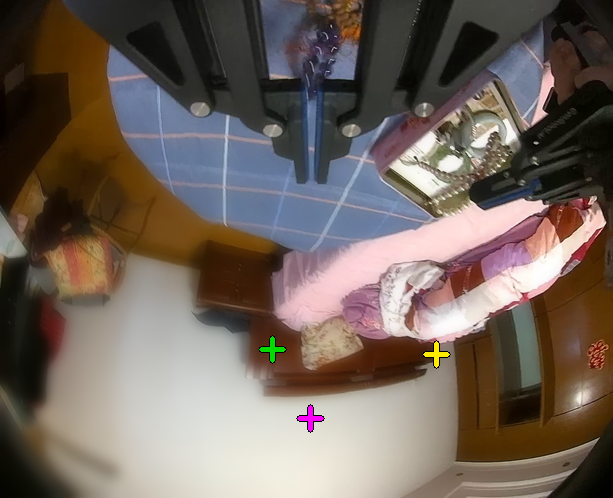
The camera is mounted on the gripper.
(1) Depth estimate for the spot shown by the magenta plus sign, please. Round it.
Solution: 1.6 meters.
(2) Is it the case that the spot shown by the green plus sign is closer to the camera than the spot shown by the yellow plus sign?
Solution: Yep.
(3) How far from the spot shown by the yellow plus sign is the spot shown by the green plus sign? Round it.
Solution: 1.9 meters.
